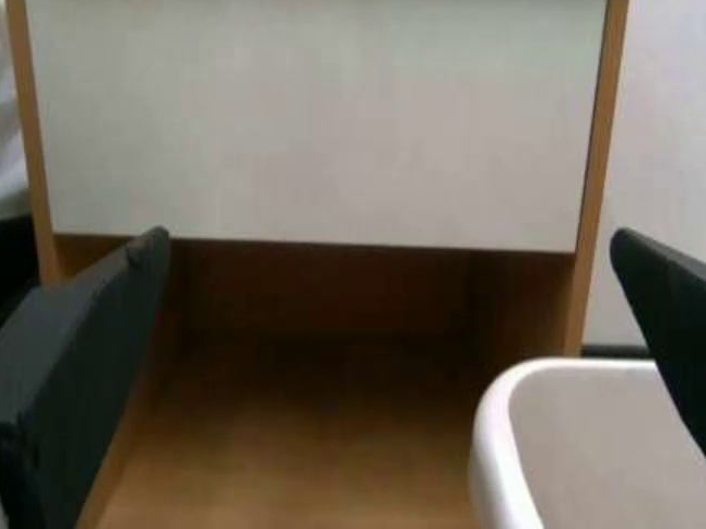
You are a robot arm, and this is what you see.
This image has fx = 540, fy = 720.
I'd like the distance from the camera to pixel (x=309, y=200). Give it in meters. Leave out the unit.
0.359
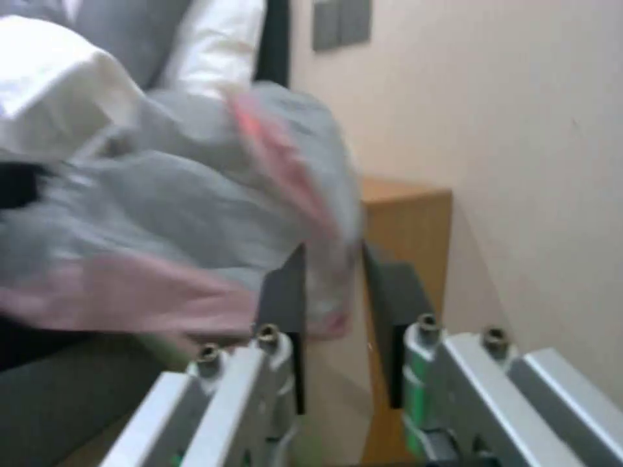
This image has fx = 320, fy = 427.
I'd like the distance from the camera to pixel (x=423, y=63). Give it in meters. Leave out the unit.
0.651
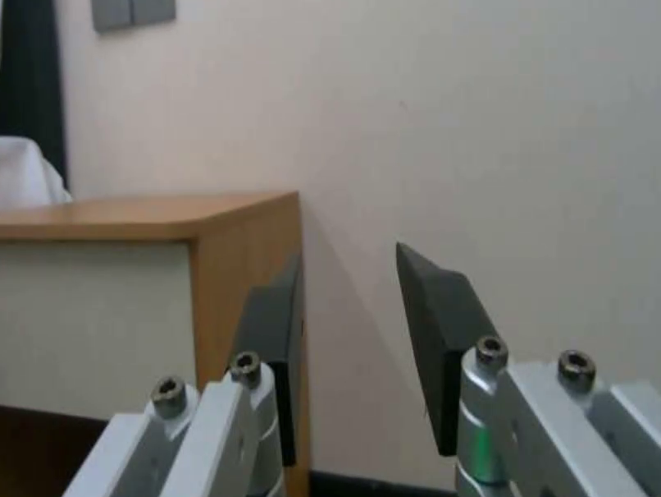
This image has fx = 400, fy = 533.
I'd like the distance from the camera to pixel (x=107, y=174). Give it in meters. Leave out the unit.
0.773
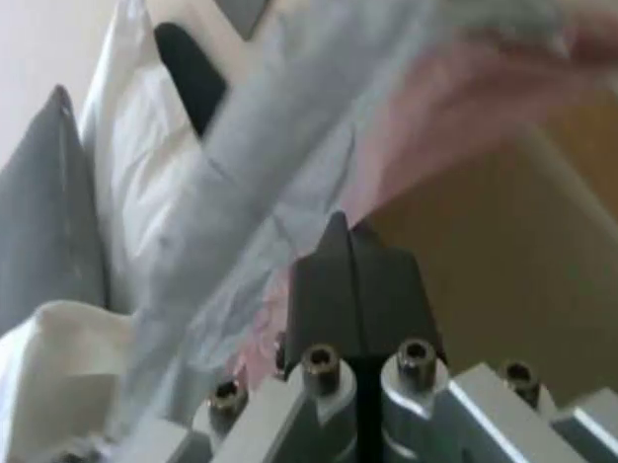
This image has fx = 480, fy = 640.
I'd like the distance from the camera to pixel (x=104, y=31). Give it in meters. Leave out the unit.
1.031
